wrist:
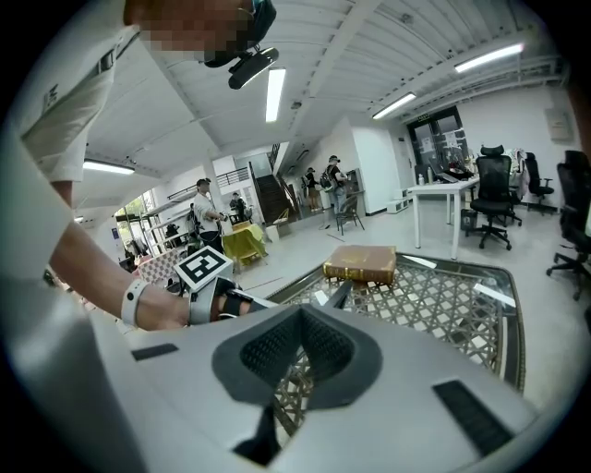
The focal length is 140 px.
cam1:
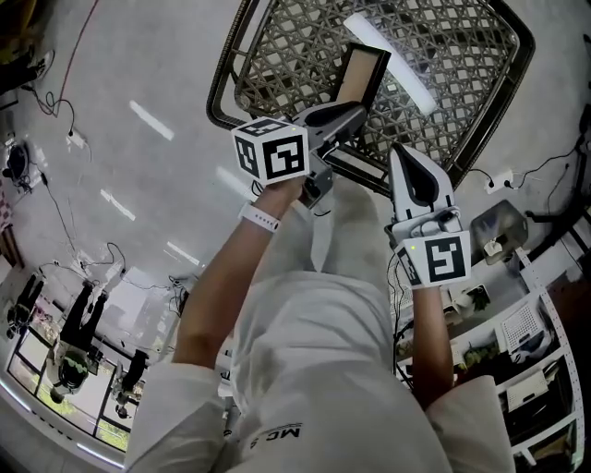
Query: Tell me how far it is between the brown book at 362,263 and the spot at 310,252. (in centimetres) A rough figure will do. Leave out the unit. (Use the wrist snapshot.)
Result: 202
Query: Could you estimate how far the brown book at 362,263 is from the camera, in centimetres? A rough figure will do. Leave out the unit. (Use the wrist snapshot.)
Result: 40
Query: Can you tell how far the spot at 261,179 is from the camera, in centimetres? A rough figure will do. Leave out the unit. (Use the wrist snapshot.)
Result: 563
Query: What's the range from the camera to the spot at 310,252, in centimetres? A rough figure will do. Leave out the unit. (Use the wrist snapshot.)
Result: 241
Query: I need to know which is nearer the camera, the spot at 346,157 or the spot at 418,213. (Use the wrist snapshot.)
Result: spot at 418,213
